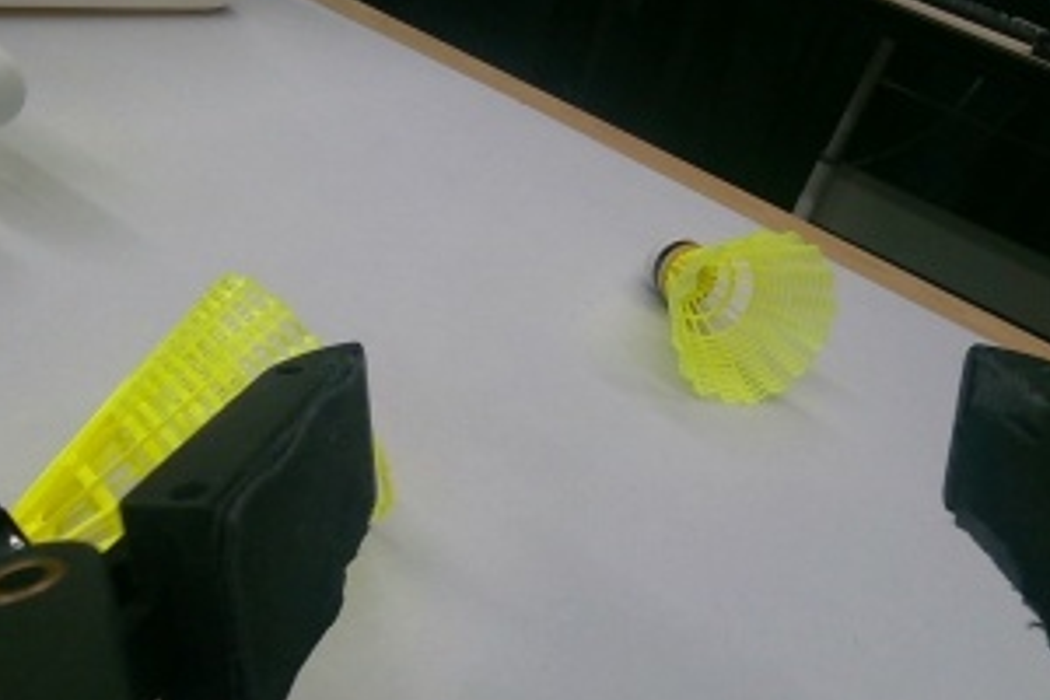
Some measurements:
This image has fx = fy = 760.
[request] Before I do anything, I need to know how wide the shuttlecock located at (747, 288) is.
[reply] About 6.0 cm
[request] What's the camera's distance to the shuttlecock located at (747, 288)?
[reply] About 30.2 cm
